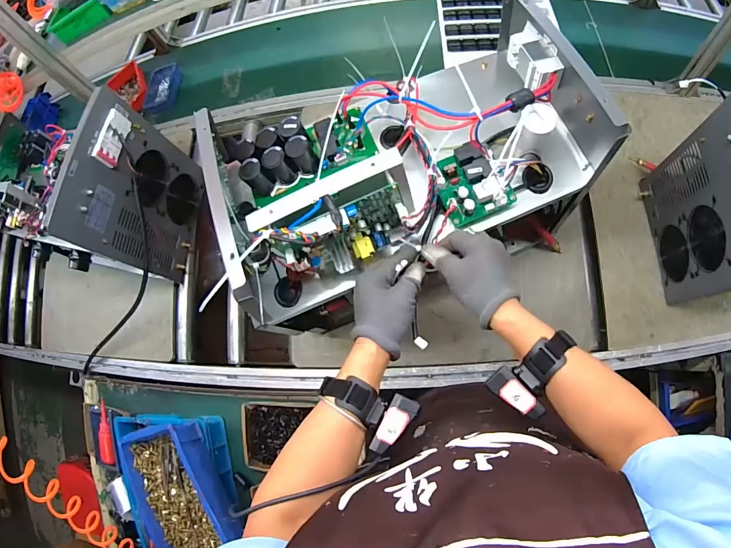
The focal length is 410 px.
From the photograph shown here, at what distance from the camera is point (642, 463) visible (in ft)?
0.838

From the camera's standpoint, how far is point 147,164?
2.422ft

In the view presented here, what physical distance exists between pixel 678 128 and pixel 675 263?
413 mm

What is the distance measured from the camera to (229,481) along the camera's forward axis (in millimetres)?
745

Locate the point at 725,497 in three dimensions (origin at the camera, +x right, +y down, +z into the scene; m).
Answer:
(0.219, 0.148, 0.156)

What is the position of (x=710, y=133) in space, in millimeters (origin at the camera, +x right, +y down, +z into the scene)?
(535, -224, 454)

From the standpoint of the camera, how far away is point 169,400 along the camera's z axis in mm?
856

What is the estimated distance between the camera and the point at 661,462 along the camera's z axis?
23.6 cm

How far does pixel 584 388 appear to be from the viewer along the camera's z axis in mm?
346

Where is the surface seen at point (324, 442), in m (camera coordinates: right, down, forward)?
(-0.043, 0.161, 0.372)

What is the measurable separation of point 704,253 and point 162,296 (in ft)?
3.779

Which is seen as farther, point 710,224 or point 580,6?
point 580,6

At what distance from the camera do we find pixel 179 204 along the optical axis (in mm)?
872

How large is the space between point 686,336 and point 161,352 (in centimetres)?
119.3

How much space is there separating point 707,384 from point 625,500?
3.578ft

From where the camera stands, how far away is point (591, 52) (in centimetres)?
83.9

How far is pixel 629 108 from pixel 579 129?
18.66 inches

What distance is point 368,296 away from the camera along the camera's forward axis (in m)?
0.451

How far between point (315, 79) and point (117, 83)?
0.747 meters
